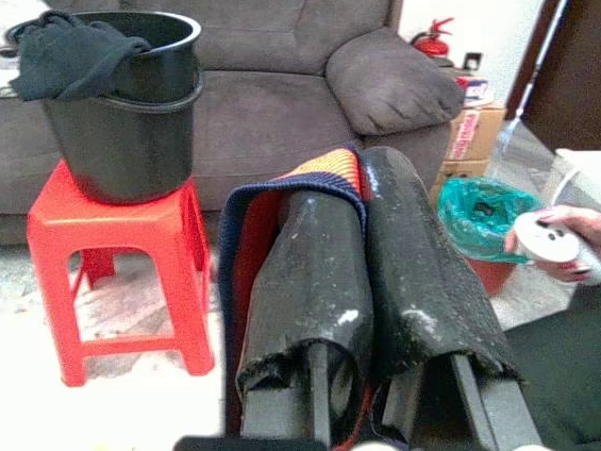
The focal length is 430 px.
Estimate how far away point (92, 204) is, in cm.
78.1
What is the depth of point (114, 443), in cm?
87.1
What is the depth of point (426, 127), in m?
1.051
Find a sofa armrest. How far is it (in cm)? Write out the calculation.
Pixel: (389, 89)
Opposite edges: (345, 110), (433, 62)
Size in pixels = √((433 - 345)² + (110 - 62)²) = 100 px
Actual size ≈ 26.2 cm
Depth = focal length × actual size / size in pixels = 430 × 26.2 / 100 = 112.7 cm
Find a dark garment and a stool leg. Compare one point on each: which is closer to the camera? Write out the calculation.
Dark garment: pixel (70, 57), depth ≈ 57.9 cm
Stool leg: pixel (173, 266), depth ≈ 81.5 cm
Comparison: 57.9 < 81.5
Answer: dark garment
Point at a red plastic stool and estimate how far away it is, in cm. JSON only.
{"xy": [67, 222], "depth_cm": 74.8}
